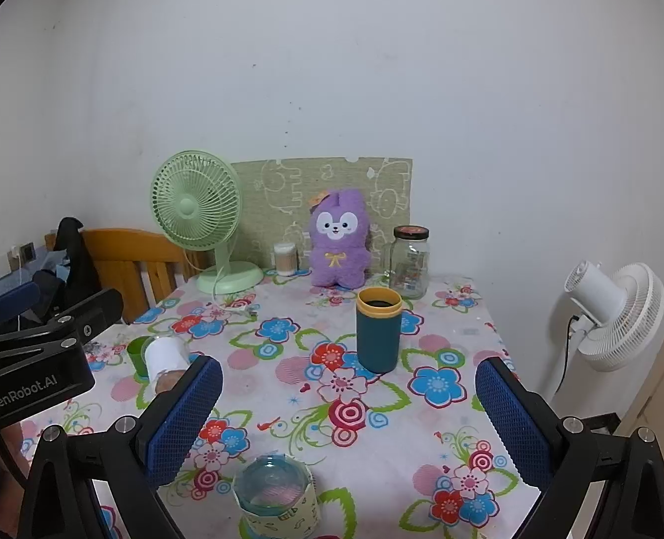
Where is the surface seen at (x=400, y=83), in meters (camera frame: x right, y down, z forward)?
(0.153, -0.435, 0.602)

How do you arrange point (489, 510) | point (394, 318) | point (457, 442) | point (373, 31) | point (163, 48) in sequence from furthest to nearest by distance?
point (163, 48) → point (373, 31) → point (394, 318) → point (457, 442) → point (489, 510)

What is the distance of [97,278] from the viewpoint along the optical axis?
93.0cm

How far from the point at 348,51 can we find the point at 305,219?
17.37 inches

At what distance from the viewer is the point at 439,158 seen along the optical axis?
64.9cm

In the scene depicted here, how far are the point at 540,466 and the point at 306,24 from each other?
85.4 cm

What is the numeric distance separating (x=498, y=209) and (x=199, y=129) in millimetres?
809

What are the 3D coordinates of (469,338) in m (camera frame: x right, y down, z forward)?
(0.234, 0.118, 0.474)

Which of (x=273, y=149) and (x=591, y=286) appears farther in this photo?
(x=273, y=149)

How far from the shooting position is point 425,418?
32.3 centimetres

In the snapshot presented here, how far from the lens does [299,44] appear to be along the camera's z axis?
0.603 metres

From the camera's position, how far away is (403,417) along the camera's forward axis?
1.074ft

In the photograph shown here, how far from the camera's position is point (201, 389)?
91mm

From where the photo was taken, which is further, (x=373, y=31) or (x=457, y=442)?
(x=373, y=31)

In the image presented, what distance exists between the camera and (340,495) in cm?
23.5

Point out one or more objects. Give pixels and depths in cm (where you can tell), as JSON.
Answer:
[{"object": "white floor fan", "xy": [613, 315]}, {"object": "pale green sleeve", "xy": [290, 526], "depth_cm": 17.0}]

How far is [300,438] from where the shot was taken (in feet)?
1.010

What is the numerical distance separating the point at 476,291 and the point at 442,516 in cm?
53.4
